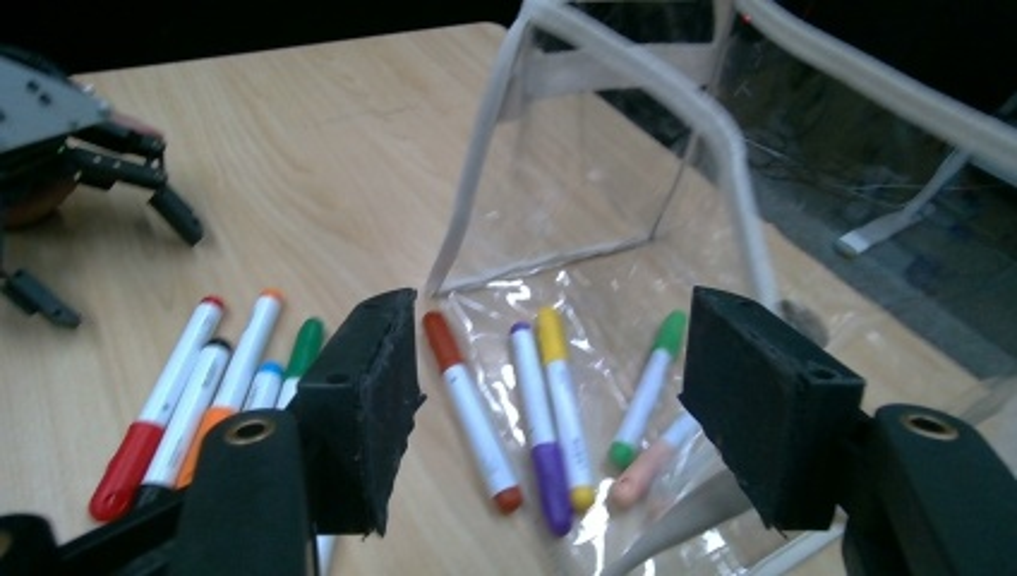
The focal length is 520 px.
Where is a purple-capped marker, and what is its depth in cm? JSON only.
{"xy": [545, 450], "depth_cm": 29.1}
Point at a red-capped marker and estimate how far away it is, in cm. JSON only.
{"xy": [488, 452], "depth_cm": 28.6}
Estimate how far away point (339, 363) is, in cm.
7.5
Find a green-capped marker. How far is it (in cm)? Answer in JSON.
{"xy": [622, 450], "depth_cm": 30.6}
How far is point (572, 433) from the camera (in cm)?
30.0
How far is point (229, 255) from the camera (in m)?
0.37
